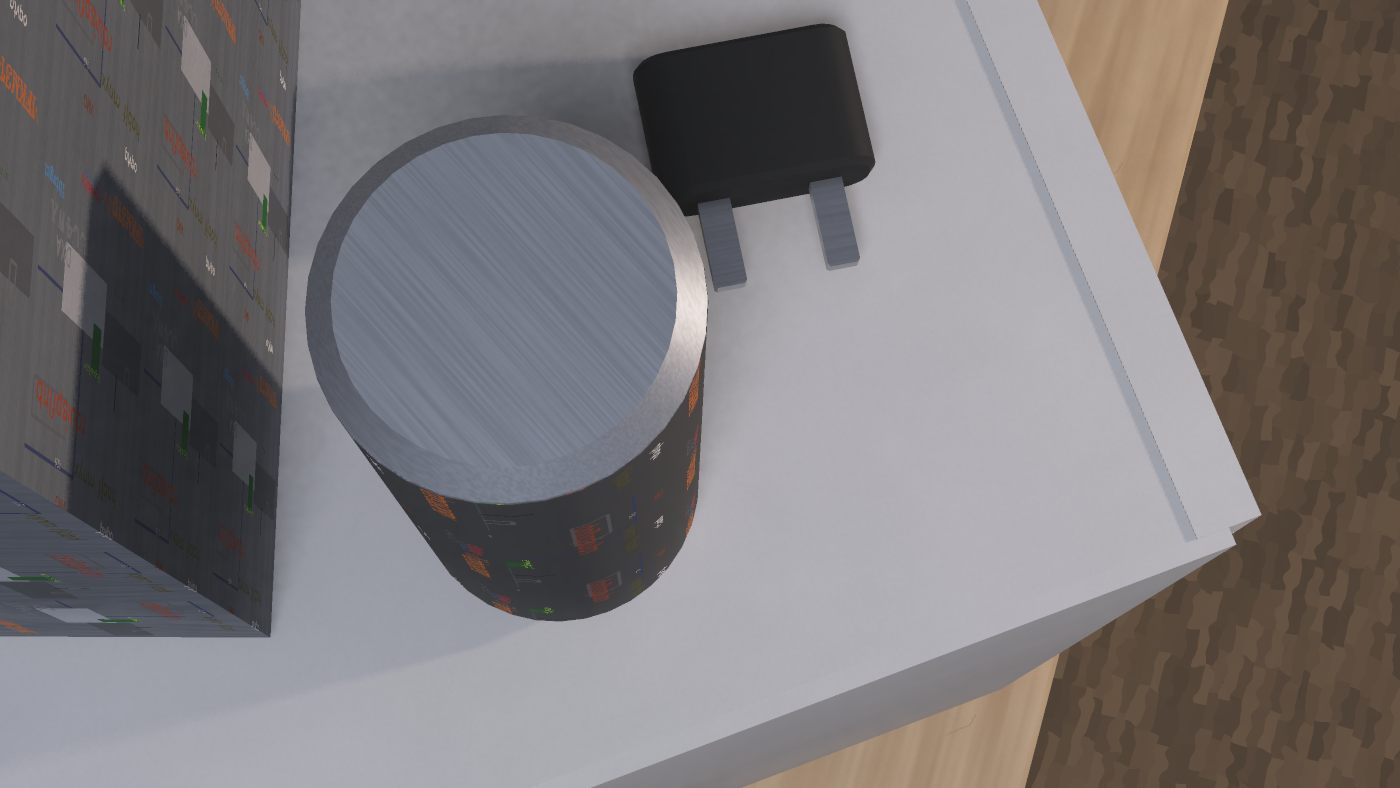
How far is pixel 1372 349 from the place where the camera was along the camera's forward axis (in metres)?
1.616

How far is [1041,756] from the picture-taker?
1.546 m

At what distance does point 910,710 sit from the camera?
598 mm

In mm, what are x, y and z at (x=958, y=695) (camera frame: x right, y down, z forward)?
(75, 87, 622)

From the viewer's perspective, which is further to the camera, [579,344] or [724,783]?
[724,783]

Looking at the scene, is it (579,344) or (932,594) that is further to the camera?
(932,594)

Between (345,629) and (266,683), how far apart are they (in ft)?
0.057

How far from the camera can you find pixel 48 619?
0.376m

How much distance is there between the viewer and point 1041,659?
1.944 ft

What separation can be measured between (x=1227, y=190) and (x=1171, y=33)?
3.008 feet

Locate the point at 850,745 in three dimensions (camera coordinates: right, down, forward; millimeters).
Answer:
(48, 113, 692)

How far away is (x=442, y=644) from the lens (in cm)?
40.3

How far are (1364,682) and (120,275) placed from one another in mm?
1404

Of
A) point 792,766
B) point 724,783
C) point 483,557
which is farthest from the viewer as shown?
point 792,766

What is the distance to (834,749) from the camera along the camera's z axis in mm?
673

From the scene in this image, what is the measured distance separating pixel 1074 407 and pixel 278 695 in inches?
6.32

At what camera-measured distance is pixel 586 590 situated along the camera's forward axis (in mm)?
365

